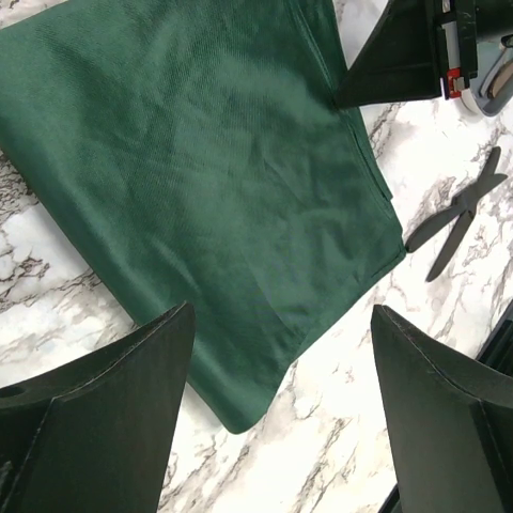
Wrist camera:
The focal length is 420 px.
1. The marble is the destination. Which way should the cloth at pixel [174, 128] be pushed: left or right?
Left.
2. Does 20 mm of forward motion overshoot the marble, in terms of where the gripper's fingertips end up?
No.
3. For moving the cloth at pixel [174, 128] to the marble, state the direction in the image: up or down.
Down.
